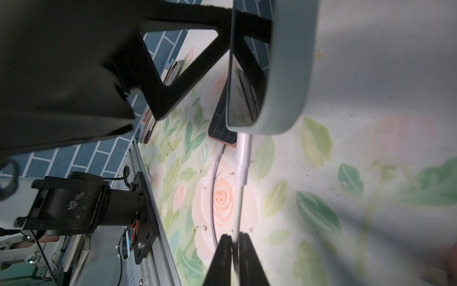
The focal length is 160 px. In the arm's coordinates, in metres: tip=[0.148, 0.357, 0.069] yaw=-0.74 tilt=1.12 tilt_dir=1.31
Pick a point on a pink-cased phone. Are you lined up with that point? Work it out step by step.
Pink-cased phone: pixel (220, 124)
Where the gripper would land if lowered straight down: (280, 238)
Offset right in the picture ≈ -0.063 m
Offset up in the picture ≈ 0.128 m
Picture right, in the arm's axes = (cos(yaw), sin(yaw)) = (cos(-0.74), sin(-0.74)) = (0.738, -0.674)
Picture up, in the arm's axes = (-sin(yaw), cos(yaw)) = (0.674, 0.738)
Move = offset right · picture right + offset up · picture up = -0.063 · (0.738, -0.674) + 0.128 · (0.674, 0.738) = (0.040, 0.137) m
Goal = tip + move = (0.148, 0.357) + (0.040, 0.137) = (0.188, 0.494) m
Length of the move = √(0.040² + 0.137²) = 0.143 m
Lined up (within 0.02 m)? 0.143 ≥ 0.02, so no
